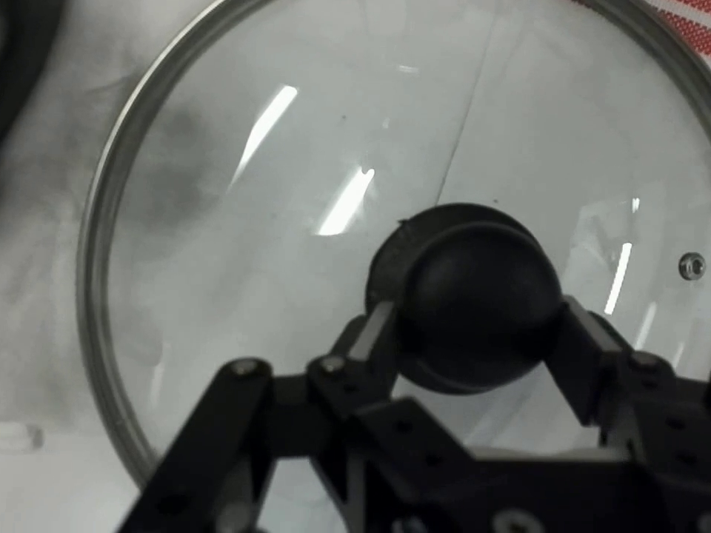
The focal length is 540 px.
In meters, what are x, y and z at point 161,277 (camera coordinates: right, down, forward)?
(-0.069, 0.004, 0.197)

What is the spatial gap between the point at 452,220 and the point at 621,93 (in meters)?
0.095

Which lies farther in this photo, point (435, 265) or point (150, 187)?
point (150, 187)

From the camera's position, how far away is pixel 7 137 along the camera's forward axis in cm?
19.1

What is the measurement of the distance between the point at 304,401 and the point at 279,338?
86 mm

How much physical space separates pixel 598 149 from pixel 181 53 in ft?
0.509

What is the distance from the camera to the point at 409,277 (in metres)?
0.154

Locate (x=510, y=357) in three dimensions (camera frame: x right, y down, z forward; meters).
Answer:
(0.044, 0.026, 0.153)

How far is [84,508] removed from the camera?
0.201 m

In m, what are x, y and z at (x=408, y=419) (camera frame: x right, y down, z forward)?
(0.009, 0.027, 0.094)

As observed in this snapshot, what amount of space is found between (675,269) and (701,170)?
0.039 m

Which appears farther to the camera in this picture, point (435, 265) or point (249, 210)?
point (249, 210)

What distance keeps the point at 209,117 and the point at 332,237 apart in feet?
0.200

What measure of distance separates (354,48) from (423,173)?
51 mm

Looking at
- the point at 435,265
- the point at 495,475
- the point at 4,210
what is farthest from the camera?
the point at 4,210

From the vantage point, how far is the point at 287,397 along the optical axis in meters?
0.117

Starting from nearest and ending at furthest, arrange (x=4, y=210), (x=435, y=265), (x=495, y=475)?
(x=495, y=475) < (x=435, y=265) < (x=4, y=210)

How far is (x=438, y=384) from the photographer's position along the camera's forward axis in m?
0.162

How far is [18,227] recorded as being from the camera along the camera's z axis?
19.4cm

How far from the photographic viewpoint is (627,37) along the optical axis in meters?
0.201

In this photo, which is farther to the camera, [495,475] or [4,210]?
[4,210]

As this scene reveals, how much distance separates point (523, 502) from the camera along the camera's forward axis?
3.01 inches

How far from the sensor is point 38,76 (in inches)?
7.44
